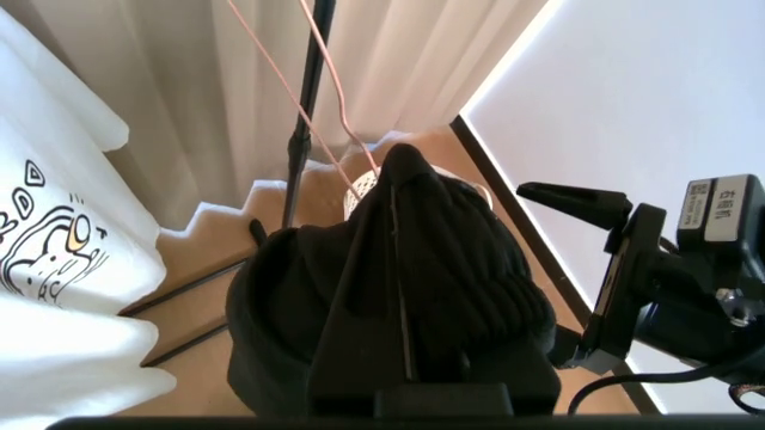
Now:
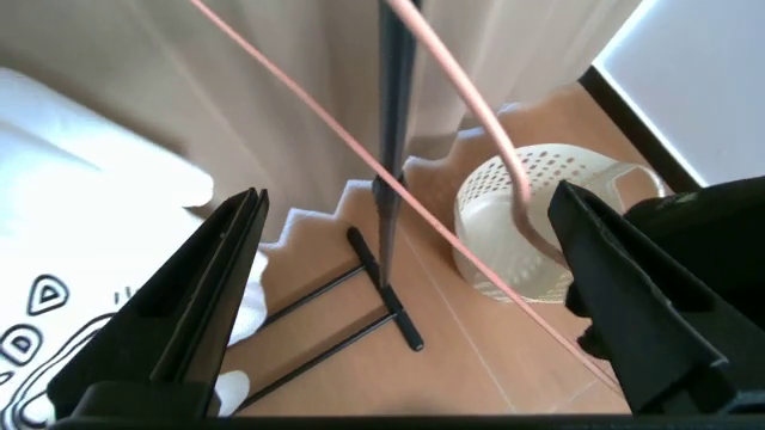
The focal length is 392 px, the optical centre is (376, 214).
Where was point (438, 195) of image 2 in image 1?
[332, 199]
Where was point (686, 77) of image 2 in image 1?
[516, 129]
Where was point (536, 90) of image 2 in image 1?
[416, 125]
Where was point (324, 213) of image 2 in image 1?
[232, 207]
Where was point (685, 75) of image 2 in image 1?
[515, 128]
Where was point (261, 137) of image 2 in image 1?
[188, 119]
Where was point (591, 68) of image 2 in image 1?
[458, 117]
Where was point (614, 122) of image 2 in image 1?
[473, 159]
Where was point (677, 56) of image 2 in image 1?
[511, 114]
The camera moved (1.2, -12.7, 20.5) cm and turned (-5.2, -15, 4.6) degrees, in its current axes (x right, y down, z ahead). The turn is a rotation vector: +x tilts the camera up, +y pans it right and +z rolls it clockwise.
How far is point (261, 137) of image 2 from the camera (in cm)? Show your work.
Match in image 1: (188, 119)
Lens distortion: small
Corrected for the turn = (188, 119) rotated by (5.2, 15, -4.6) degrees = (292, 101)
Parallax in y = 101 − 137 = -36 px
Pixels from centre = 101 − 214 = -113 px
Depth = (focal length × move down − pixels from centre × move ahead) ÷ parallax = (392 × (-12.7) − (-113) × 20.5) ÷ (-36) = (-4978.4 − (-2316.5)) ÷ (-36) = -2661.9 ÷ (-36) = 73.9 cm
